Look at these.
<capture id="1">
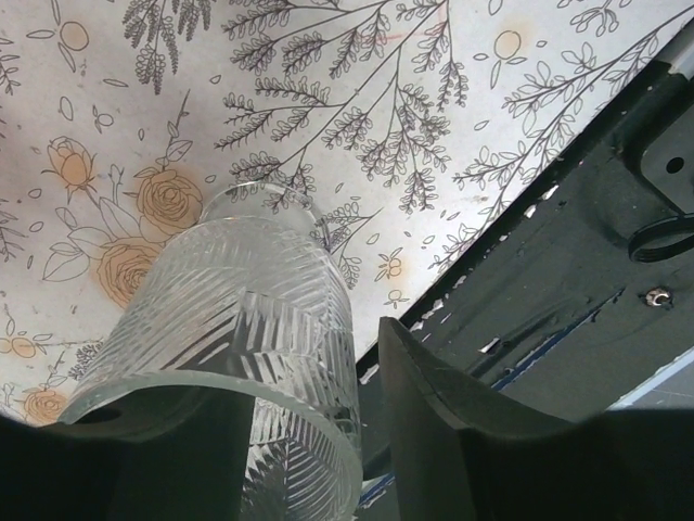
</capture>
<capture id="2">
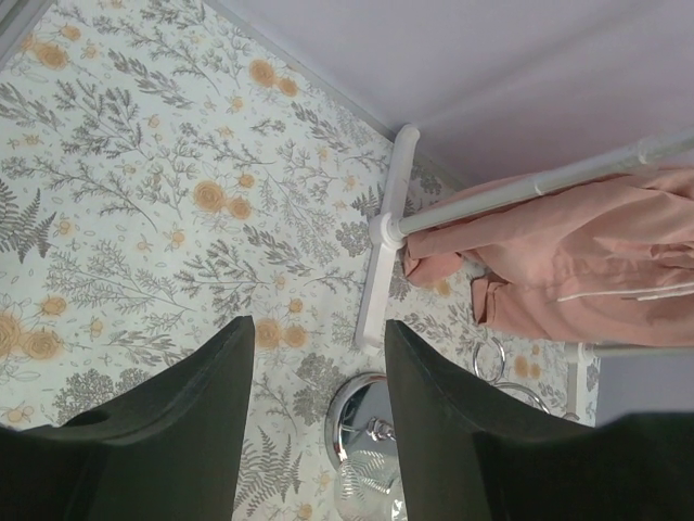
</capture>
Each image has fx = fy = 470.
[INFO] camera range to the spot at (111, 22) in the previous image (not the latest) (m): 0.152
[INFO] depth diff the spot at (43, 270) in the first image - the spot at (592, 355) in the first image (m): -0.033
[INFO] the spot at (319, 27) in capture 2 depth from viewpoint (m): 0.631
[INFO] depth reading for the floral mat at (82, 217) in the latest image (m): 0.482
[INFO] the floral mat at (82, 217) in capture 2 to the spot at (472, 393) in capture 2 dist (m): 0.504
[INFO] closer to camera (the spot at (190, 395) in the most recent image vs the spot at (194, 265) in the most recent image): spot at (190, 395) in the most recent image
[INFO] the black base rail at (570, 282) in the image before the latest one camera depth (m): 0.211
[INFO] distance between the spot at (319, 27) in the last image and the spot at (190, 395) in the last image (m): 0.646
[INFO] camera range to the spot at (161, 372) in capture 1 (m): 0.088
